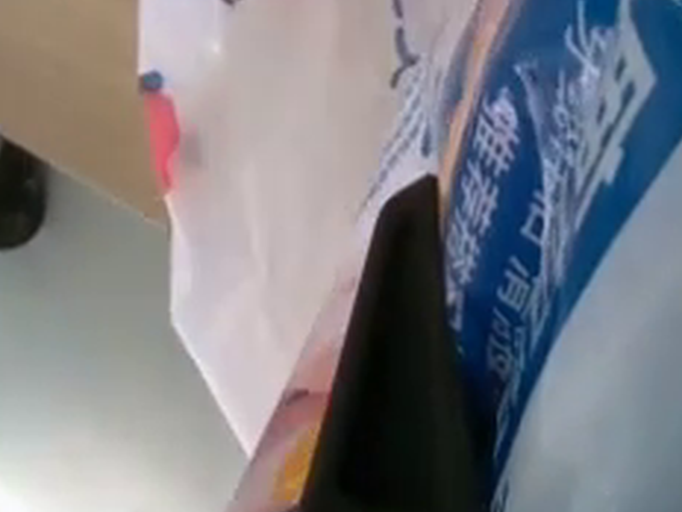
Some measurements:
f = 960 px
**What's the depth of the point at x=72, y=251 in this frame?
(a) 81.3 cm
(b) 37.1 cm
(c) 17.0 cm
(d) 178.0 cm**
(d) 178.0 cm

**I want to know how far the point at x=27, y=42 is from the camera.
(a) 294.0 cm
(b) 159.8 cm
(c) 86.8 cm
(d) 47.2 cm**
(d) 47.2 cm

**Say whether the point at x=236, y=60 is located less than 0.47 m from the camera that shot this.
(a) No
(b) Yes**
(b) Yes

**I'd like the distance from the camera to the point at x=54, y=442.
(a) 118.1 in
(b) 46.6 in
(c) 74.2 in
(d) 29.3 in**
(c) 74.2 in

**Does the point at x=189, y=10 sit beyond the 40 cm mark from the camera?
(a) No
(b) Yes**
(a) No

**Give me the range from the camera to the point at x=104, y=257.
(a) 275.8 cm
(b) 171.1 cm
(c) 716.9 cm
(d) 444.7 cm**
(b) 171.1 cm

